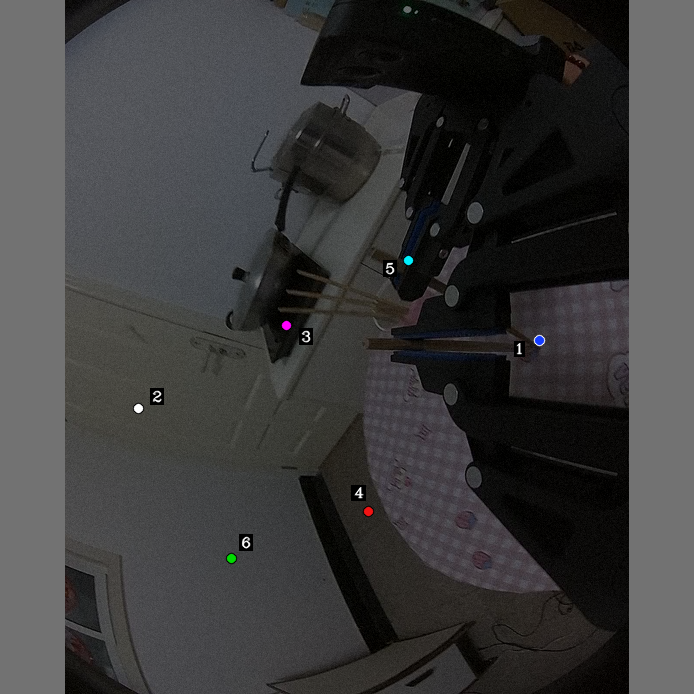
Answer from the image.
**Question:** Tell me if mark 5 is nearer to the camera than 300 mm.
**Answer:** Yes

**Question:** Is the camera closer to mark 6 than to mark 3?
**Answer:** No

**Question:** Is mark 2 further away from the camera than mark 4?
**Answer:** No

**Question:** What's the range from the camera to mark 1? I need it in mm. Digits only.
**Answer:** 253

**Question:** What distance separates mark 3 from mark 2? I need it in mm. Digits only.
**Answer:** 1014

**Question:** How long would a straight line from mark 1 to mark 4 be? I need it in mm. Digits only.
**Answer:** 1362

